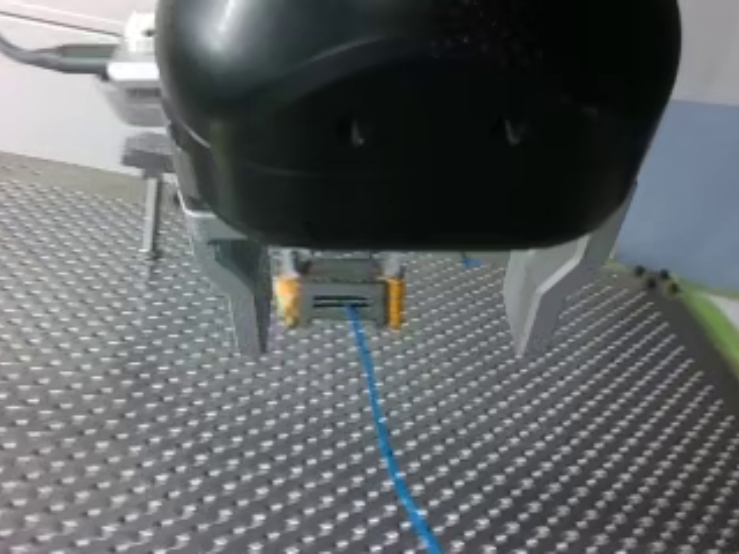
The z-distance from the camera to the spot at (x=691, y=171) is 110.4 centimeters.
The distance from the camera to the spot at (x=733, y=388) is 64.9 centimeters.
From where the picture was taken, the spot at (x=668, y=455) is about 54.2 centimeters away.
